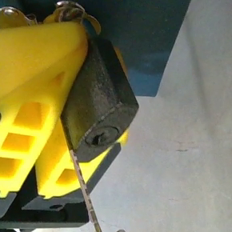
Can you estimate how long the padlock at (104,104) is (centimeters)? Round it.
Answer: 4 centimeters
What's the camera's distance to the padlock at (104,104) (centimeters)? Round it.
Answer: 9 centimeters
